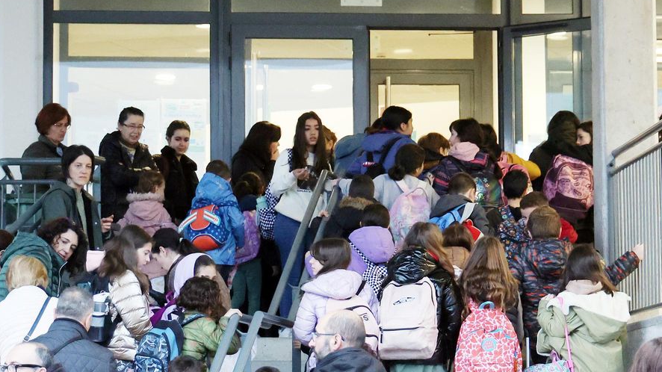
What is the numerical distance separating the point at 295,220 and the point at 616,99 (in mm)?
2762

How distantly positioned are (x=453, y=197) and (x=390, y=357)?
6.90 feet

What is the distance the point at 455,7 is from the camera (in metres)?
14.8

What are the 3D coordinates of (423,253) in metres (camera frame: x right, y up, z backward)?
(0.57, -0.42, -8.19)

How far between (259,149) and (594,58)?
3164 mm

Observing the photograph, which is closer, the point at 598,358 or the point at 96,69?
the point at 598,358

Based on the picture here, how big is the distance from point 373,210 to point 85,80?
20.5 feet

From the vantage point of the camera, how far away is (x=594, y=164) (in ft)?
35.5

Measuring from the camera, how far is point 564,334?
8.20 m

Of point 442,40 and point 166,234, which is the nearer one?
point 166,234

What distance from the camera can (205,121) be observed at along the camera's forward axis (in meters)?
14.6

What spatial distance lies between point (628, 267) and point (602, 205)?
4.96 ft

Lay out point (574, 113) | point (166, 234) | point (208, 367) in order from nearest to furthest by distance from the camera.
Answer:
point (208, 367) → point (166, 234) → point (574, 113)

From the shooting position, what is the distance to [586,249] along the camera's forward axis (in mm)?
8286

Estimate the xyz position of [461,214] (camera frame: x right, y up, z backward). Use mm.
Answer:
(962, -207, -9742)

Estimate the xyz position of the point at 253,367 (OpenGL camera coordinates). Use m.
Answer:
(-0.51, -1.21, -8.74)

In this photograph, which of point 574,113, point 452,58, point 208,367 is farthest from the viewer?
point 452,58

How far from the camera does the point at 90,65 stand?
1456 cm

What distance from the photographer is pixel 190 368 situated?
276 inches

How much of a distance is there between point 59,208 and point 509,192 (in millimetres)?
3544

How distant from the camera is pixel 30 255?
8028 millimetres

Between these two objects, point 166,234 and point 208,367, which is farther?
point 166,234

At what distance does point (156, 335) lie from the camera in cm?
734
